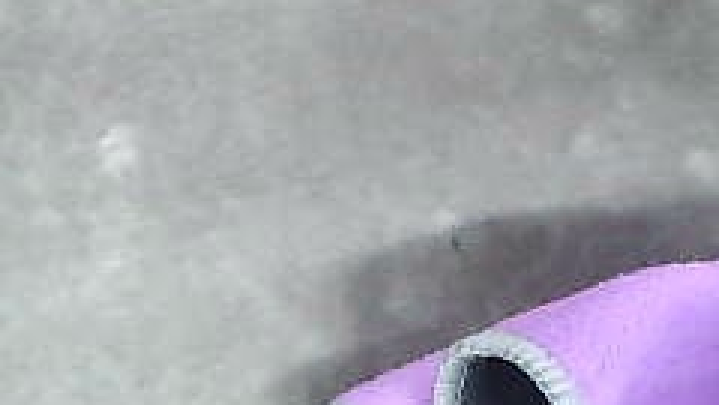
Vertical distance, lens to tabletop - 10.9 inches
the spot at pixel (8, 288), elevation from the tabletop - 0.0 inches
